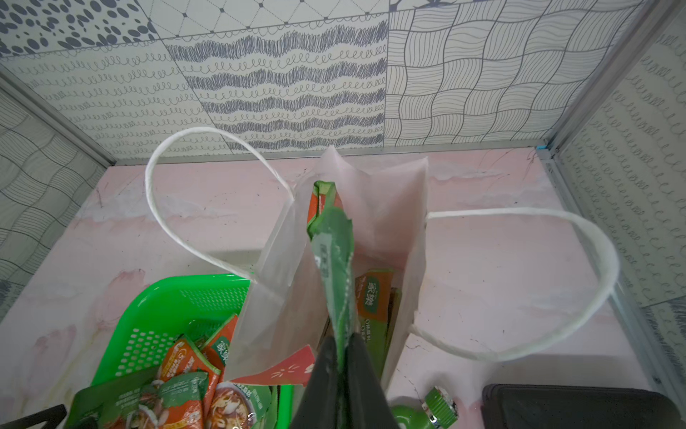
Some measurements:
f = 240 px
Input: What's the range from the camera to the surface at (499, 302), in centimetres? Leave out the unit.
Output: 39.0
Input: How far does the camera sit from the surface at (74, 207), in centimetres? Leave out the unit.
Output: 64.1
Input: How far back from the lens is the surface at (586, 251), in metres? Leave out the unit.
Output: 0.417
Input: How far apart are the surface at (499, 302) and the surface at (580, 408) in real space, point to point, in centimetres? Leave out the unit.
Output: 13.9
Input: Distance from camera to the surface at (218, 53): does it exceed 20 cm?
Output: yep
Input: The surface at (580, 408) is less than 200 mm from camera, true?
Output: nope
